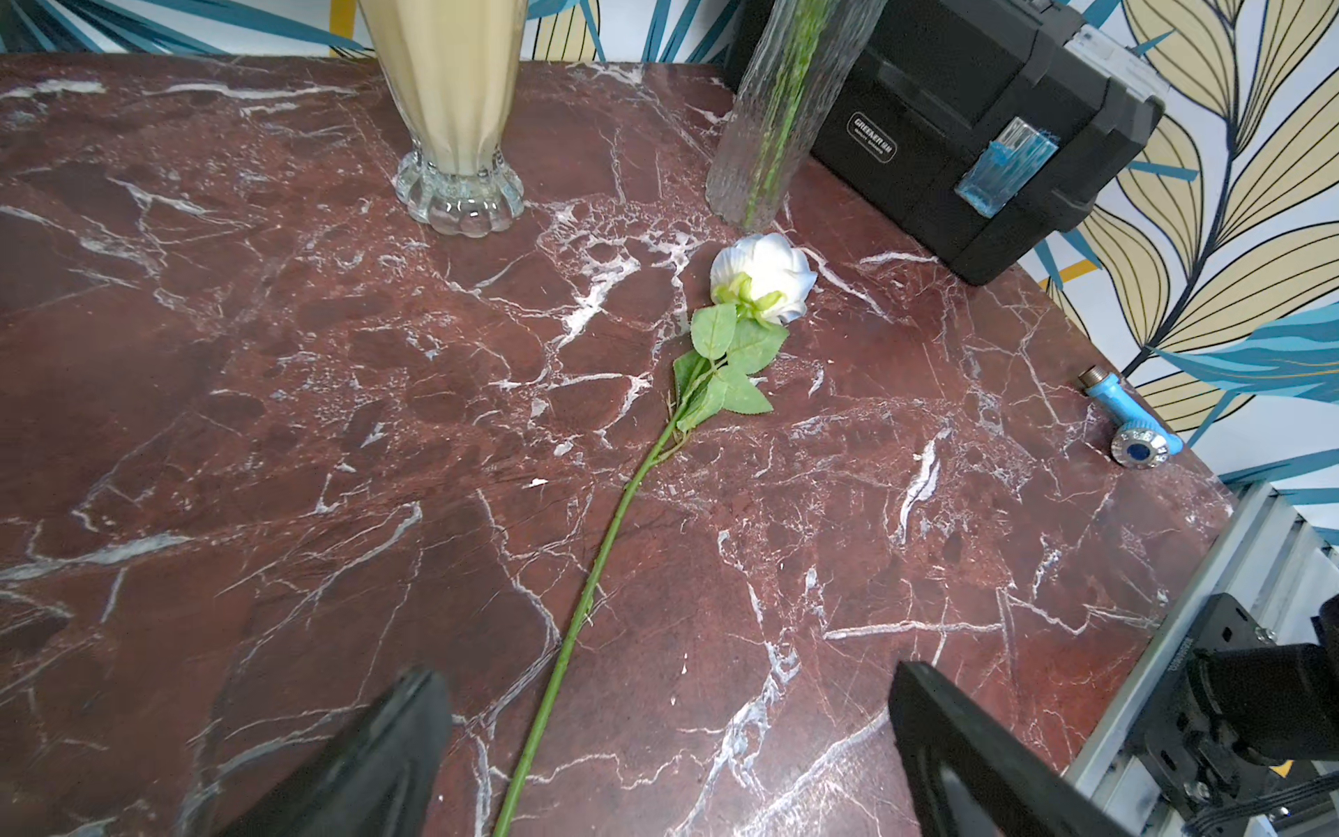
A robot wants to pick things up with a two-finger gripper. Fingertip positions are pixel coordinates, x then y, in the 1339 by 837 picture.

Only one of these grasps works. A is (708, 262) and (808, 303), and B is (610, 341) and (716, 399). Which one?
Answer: A

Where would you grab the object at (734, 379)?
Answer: [[708, 255], [807, 319]]

